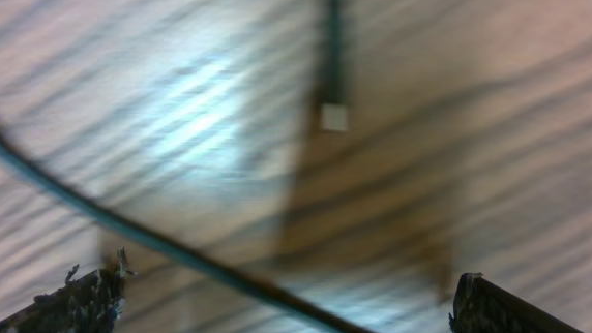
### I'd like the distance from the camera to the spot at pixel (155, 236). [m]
0.098 m

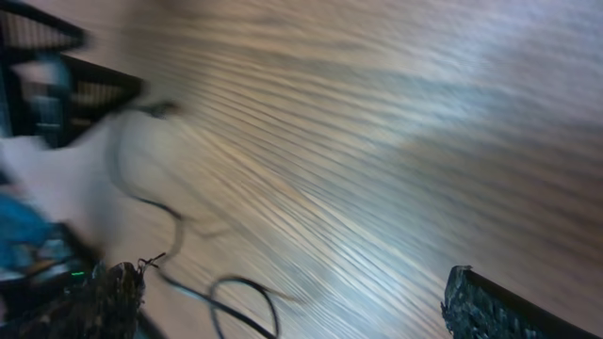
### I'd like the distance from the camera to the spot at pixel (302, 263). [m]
0.271 m

